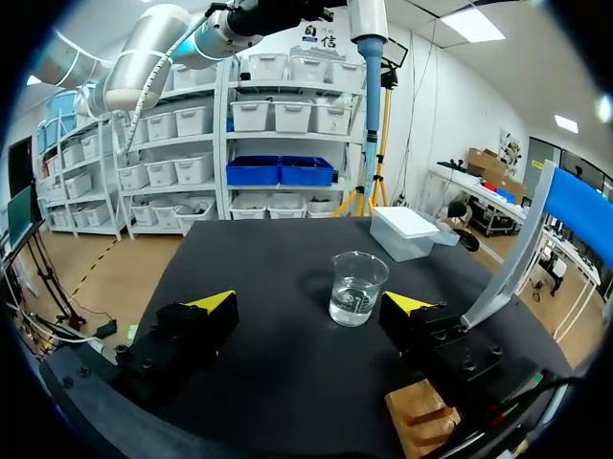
estimated depth of the point at x=392, y=165 = 7.3 ft
estimated depth of the point at x=481, y=185 = 4.8 ft
estimated depth of the point at x=287, y=84 = 4.1 ft
estimated depth of the point at x=297, y=93 = 5.2 ft
estimated depth of the point at x=237, y=124 = 4.3 ft
estimated depth of the point at x=178, y=203 = 5.6 ft
